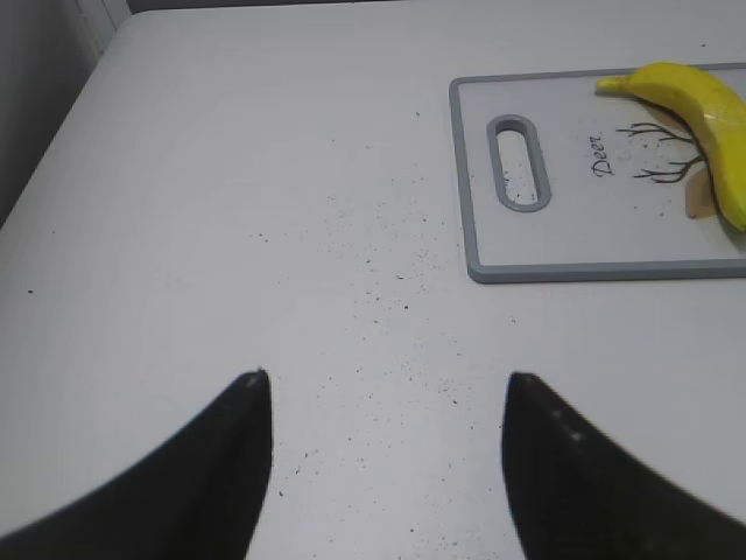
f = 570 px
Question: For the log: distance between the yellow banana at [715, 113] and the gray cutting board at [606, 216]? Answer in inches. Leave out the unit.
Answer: 4.6

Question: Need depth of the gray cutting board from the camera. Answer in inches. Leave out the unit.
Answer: 16.4

